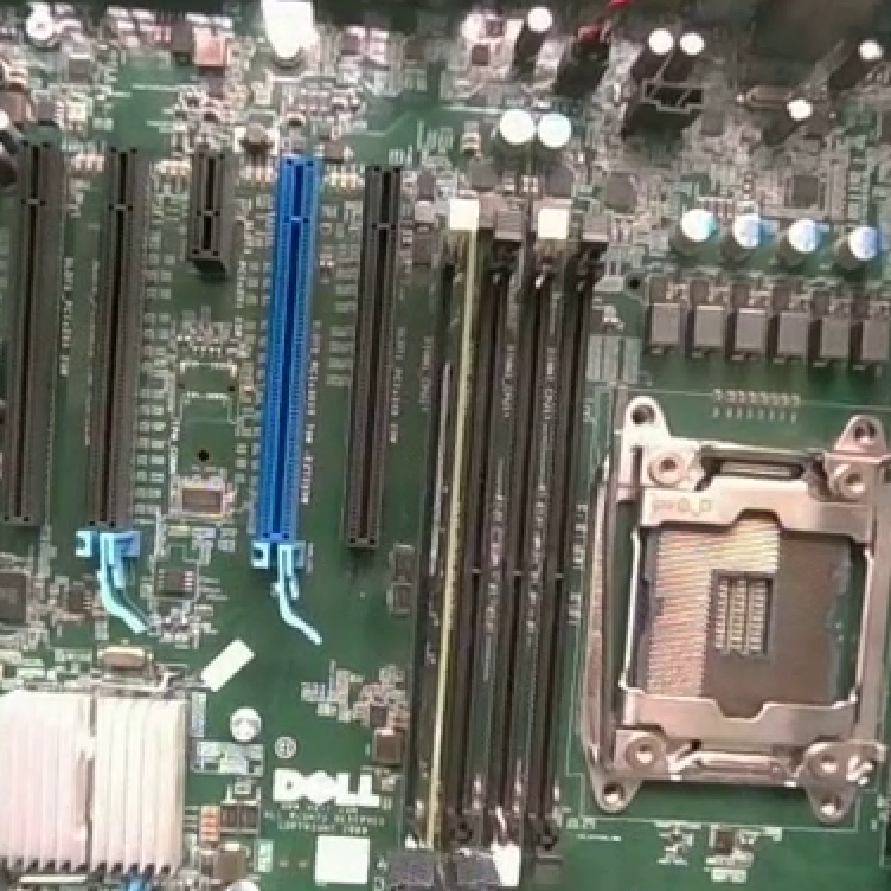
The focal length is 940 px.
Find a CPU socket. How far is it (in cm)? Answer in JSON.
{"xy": [745, 624], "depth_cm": 23.4}
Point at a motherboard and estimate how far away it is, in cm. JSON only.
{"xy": [465, 363], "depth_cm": 20.3}
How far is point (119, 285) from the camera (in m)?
0.22
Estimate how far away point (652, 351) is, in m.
0.23
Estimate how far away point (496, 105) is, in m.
0.23
